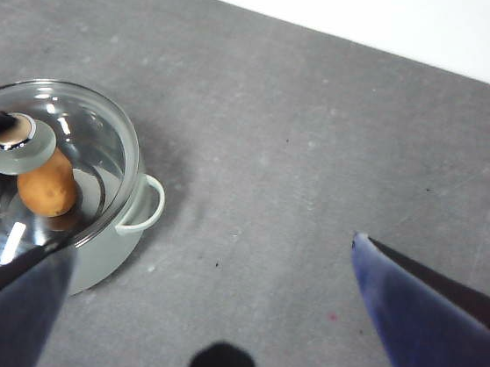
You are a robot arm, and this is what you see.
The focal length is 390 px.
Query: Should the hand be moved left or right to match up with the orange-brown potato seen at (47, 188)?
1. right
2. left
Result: 2
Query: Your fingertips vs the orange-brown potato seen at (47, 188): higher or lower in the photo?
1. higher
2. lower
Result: 2
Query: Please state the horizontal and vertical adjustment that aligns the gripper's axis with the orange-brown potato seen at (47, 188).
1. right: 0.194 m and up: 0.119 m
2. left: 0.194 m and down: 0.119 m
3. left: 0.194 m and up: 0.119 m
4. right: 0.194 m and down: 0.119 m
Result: 2
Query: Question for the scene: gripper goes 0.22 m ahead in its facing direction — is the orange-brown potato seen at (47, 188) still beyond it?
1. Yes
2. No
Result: 1
